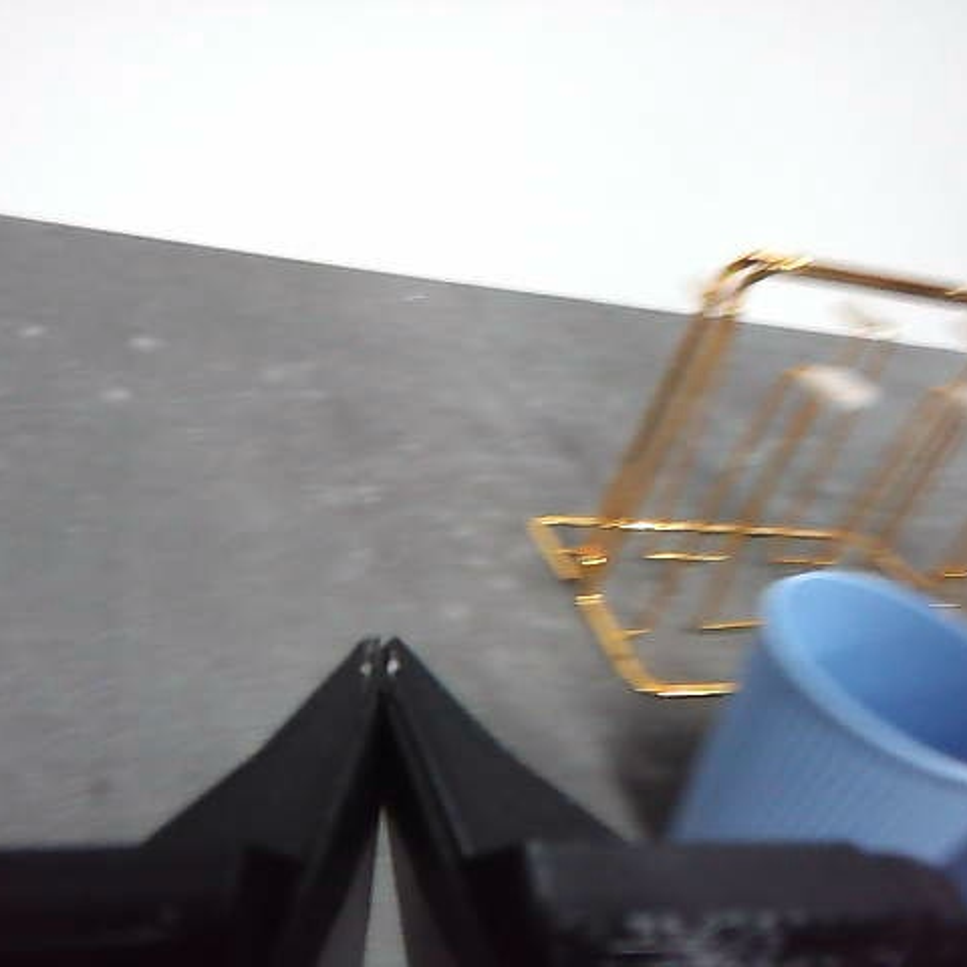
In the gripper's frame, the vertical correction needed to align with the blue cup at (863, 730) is 70 millimetres down.
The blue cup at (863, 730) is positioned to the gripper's right.
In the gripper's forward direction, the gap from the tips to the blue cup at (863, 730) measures 84 millimetres.
